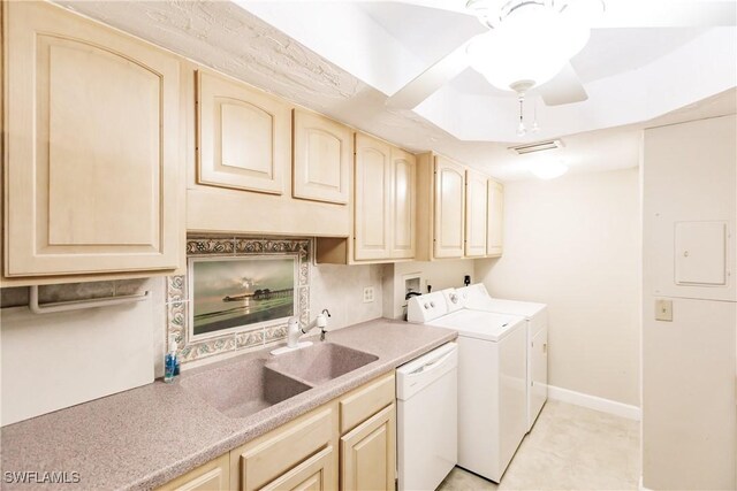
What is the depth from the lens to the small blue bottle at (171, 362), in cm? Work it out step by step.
Opposite edges: (173, 338), (171, 381)
Real span across the line of sight ≈ 17.8 cm
Span in pixels = √((173 − 171)² + (381 − 338)²) = 43 px
Focal length ≈ 330 px
Distance from the camera = focal length × real span / span in pixels = 330 × 17.8 / 43 = 136.6 cm
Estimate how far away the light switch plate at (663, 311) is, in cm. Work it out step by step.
Opposite edges: (663, 299), (664, 321)
Real span across the line of sight ≈ 12.6 cm
Span in pixels = √((664 − 663)² + (321 − 299)²) = 22 px
Distance from the camera = focal length × real span / span in pixels = 330 × 12.6 / 22 = 189.0 cm
